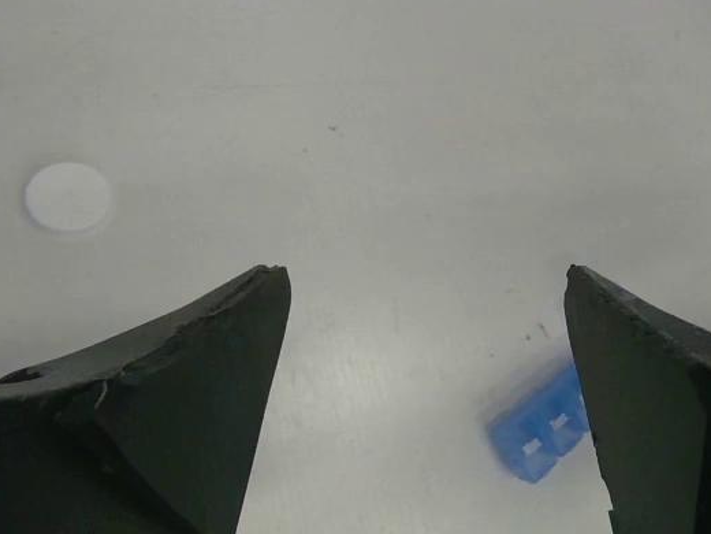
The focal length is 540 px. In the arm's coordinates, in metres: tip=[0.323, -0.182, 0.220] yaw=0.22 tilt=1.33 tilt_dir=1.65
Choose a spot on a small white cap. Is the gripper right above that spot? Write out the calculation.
Small white cap: pixel (69, 195)
Going straight down, the gripper lands at: (265, 363)
Gap right in the image ≈ -0.117 m
Gap up in the image ≈ 0.080 m
Image right, in the arm's axes = (cos(yaw), sin(yaw)) = (cos(0.22), sin(0.22)) = (0.976, 0.218)
Image up, in the arm's axes = (-sin(yaw), cos(yaw)) = (-0.218, 0.976)
Move = gap right · image right + gap up · image up = -0.117 · (0.976, 0.218) + 0.080 · (-0.218, 0.976) = (-0.132, 0.053) m
Target = tip + move = (0.323, -0.182) + (-0.132, 0.053) = (0.191, -0.129) m
Length of the move = √((-0.132)² + 0.053²) = 0.142 m
Lined up (within 0.02 m)? 0.142 ≥ 0.02, so no
